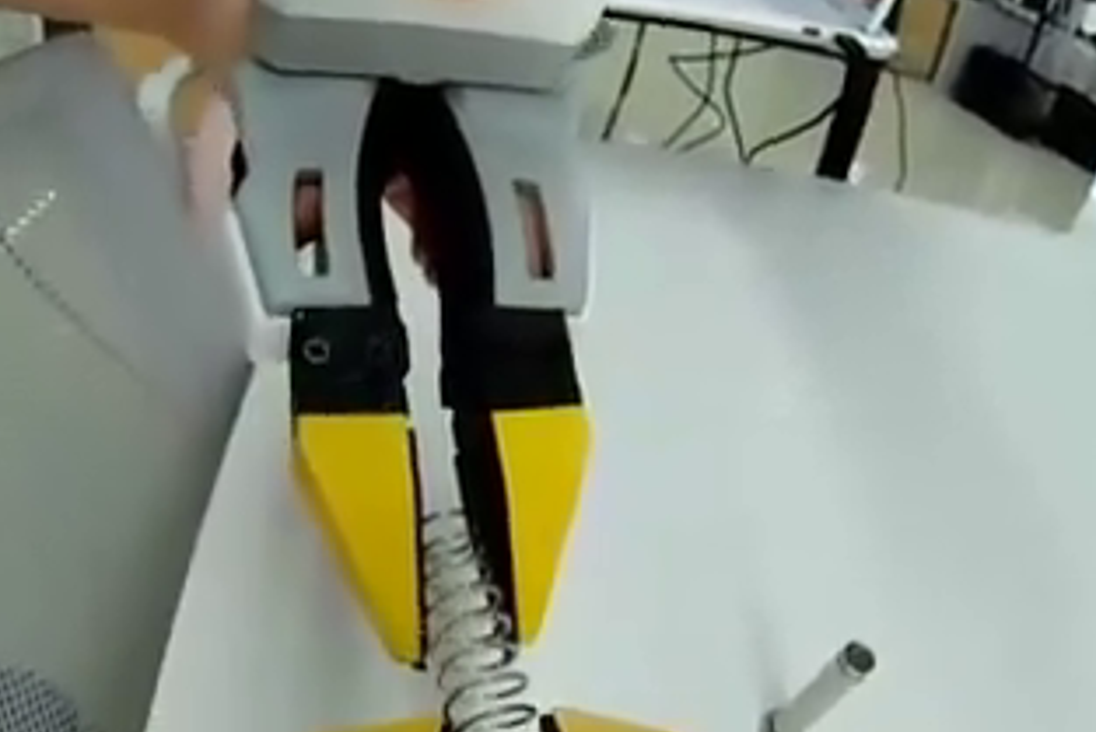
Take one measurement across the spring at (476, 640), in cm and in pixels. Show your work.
True span ≈ 1.6 cm
Edge pixels: (428, 653), (513, 632)
Span in the image = sqrt((513 - 428)^2 + (653 - 632)^2) = 88 px
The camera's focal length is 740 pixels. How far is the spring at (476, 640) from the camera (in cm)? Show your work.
Distance = focal length * true span / span in the image = 740 * 1.6 / 88 = 13.5 cm
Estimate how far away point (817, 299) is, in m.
0.43
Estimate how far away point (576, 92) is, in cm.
17.5
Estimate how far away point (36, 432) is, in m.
0.23
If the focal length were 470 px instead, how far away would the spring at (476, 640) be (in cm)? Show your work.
Distance = focal length * true span / span in the image = 470 * 1.6 / 88 = 8.5 cm
